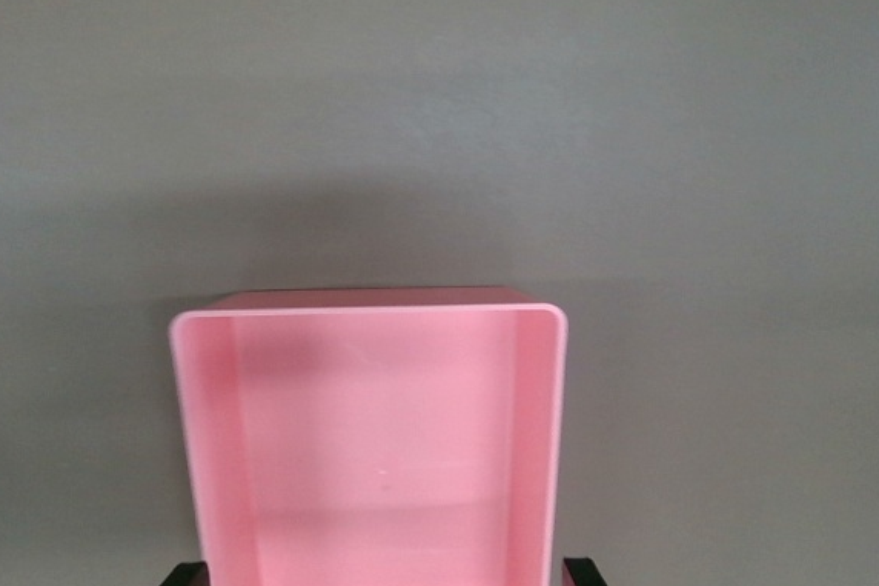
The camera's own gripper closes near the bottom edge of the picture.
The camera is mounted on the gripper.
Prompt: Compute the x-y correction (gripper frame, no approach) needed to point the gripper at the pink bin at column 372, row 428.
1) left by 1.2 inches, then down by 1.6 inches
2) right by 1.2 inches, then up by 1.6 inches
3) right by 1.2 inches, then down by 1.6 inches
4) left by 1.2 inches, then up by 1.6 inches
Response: 1

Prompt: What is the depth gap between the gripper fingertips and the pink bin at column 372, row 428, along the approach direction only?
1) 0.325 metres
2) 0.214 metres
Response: 1

